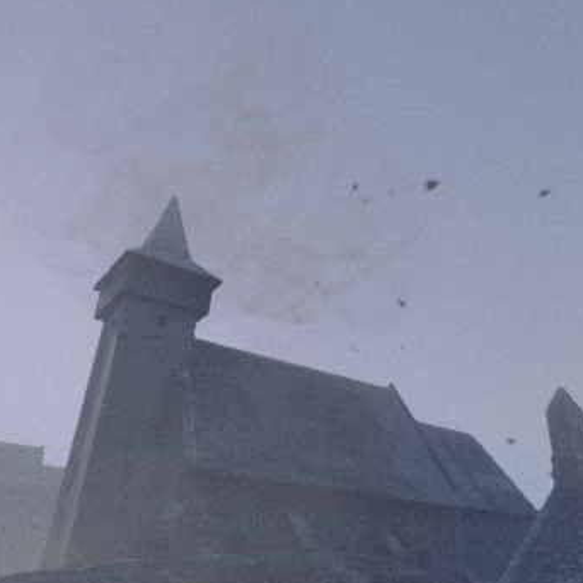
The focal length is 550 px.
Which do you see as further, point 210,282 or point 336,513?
point 210,282

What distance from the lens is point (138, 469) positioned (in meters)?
20.4

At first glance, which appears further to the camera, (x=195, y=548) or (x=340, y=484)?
(x=340, y=484)

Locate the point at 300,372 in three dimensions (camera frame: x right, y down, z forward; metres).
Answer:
(0.57, 4.08, 27.48)

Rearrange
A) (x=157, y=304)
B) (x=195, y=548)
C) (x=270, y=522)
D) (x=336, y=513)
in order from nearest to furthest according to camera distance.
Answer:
(x=195, y=548), (x=270, y=522), (x=336, y=513), (x=157, y=304)

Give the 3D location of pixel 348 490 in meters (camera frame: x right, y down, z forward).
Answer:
(2.26, 7.62, 21.31)

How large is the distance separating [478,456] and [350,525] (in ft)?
40.0

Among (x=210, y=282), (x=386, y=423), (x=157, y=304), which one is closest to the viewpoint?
(x=157, y=304)

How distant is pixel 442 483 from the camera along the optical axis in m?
25.4

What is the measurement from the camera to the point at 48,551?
802 inches

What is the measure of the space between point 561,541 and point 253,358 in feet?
50.1

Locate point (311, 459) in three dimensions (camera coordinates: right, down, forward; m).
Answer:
(0.86, 6.70, 22.15)

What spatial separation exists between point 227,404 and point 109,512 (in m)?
5.54

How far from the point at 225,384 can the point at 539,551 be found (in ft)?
48.8

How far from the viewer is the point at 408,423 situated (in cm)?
2850

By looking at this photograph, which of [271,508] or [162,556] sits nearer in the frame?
[162,556]

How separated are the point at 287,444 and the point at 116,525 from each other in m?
6.67

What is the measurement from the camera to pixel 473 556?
24.8m

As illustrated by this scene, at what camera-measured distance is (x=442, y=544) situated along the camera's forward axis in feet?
77.4

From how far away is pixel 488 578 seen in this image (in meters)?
24.8

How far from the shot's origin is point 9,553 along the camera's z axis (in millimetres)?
35910

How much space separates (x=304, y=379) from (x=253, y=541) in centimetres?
912

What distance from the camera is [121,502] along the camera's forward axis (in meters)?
19.7
